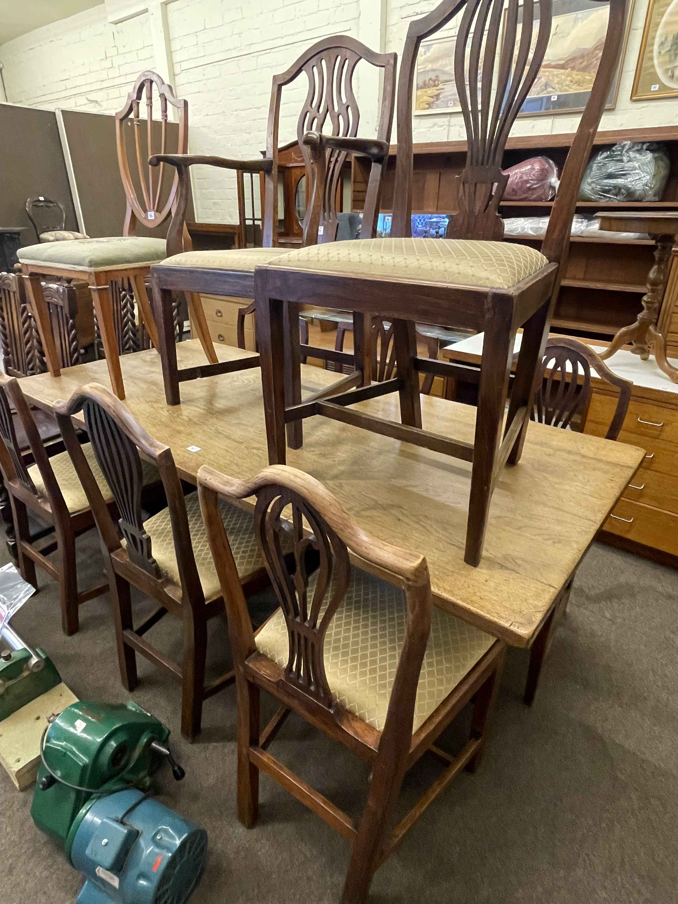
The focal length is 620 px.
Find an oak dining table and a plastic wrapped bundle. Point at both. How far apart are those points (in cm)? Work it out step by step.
Oak dining table: pixel (400, 485), depth ≈ 145.8 cm
Plastic wrapped bundle: pixel (626, 173), depth ≈ 268.5 cm
Offset in the image plane ≈ 169.7 cm
Depth offset = 268.5 - 145.8 = 122.7 cm
Distance = √(offset in the image plane² + depth offset²) = √(169.7² + 122.7²) = 209.4 cm
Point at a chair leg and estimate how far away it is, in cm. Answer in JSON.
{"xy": [487, 428], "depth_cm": 109.2}
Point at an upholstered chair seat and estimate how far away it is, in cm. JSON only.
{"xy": [422, 260], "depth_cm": 115.2}
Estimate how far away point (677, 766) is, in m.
1.570
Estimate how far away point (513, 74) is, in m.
1.321
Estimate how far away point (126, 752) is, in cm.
138.5
